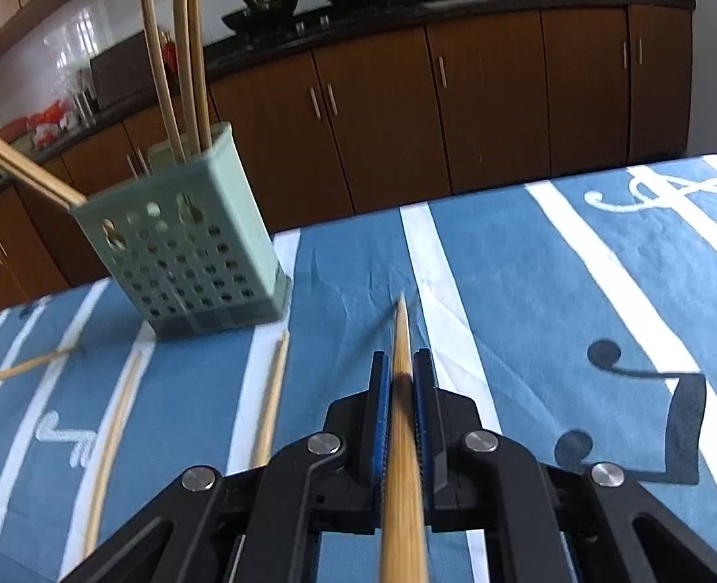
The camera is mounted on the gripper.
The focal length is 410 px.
depth of the spot at (299,41)
Use a full sentence. Answer: From the lens, the spot at (299,41) is about 1143 millimetres away.
Let me know the depth of the spot at (176,236). Use a full sentence. Answer: The distance from the camera to the spot at (176,236) is 264 millimetres.
please estimate depth for the spot at (672,402)
Tell me briefly. Answer: The spot at (672,402) sits 174 millimetres from the camera.
which one is more distant the spot at (284,306) or the spot at (554,119)
Use a full sentence. Answer: Seen from the camera, of the spot at (284,306) and the spot at (554,119) the further one is the spot at (554,119).
